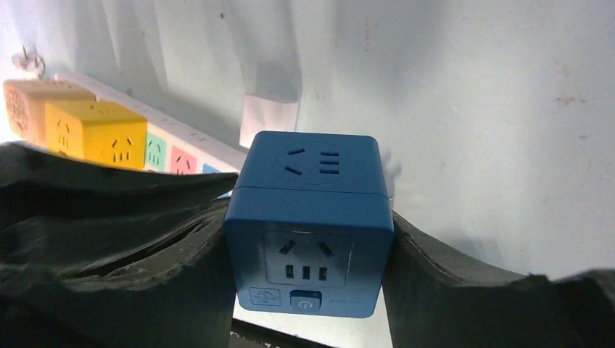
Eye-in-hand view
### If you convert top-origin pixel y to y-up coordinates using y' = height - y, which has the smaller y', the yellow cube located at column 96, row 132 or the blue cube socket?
the blue cube socket

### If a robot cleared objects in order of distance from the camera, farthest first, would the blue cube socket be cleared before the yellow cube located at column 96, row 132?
no

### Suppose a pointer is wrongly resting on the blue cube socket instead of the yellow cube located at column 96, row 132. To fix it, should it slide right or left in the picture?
left

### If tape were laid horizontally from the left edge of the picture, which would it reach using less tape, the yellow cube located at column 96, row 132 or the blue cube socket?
the yellow cube

